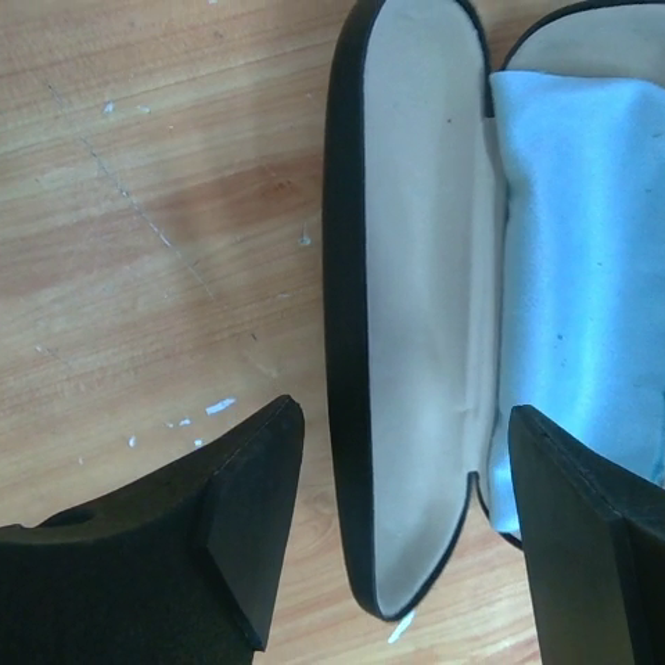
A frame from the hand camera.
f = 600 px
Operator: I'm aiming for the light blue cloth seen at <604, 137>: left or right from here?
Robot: right
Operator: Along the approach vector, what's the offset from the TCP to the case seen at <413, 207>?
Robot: 3 cm
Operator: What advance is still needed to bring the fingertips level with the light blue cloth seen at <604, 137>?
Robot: 5 cm
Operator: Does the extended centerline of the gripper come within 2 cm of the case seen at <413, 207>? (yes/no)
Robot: no
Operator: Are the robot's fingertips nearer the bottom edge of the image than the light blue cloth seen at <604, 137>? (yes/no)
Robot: yes
